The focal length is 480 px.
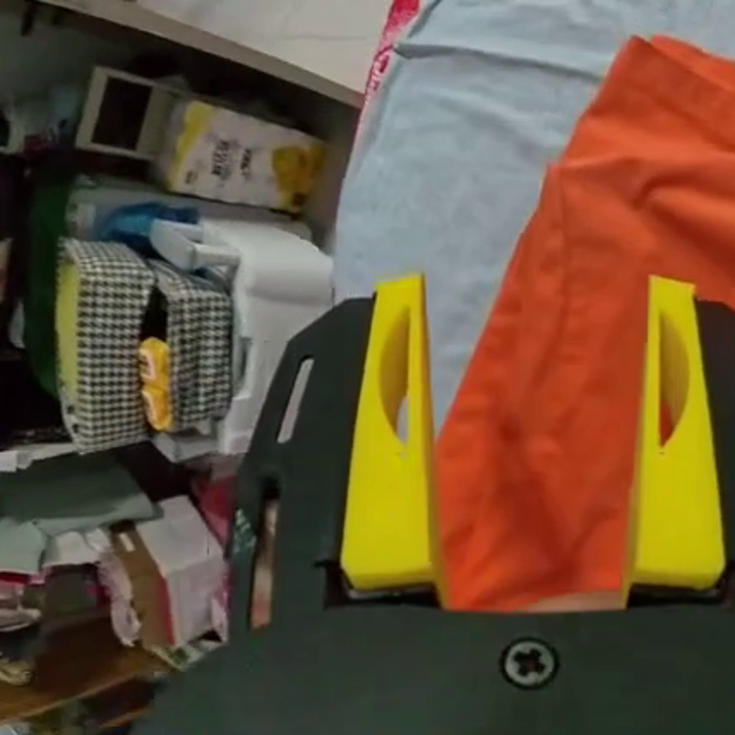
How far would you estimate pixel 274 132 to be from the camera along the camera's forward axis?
2289 mm

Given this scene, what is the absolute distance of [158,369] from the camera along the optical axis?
5.379 feet

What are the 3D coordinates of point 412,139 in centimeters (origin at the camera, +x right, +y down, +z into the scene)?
(3.6, -23.9, 47.1)

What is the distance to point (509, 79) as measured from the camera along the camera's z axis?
0.380 meters

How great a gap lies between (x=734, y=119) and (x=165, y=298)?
1708 millimetres

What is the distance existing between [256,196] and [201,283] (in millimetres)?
857

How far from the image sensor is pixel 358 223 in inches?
21.18

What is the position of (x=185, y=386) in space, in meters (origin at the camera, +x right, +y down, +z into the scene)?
(-0.659, 0.078, 1.728)

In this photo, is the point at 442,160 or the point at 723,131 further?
the point at 442,160

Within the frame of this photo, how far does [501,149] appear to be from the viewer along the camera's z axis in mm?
395

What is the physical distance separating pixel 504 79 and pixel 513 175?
101 mm

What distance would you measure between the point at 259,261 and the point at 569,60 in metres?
1.545

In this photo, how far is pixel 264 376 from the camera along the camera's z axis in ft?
6.205

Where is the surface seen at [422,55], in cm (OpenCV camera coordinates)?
(3.9, -33.8, 45.3)

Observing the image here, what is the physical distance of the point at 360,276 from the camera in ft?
1.760

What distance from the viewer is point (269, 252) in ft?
5.904

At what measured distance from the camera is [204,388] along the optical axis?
1812 millimetres

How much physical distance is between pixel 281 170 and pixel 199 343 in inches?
44.59

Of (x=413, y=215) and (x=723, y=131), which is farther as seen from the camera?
(x=413, y=215)

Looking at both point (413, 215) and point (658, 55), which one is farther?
point (413, 215)

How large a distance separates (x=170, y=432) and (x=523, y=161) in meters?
1.733
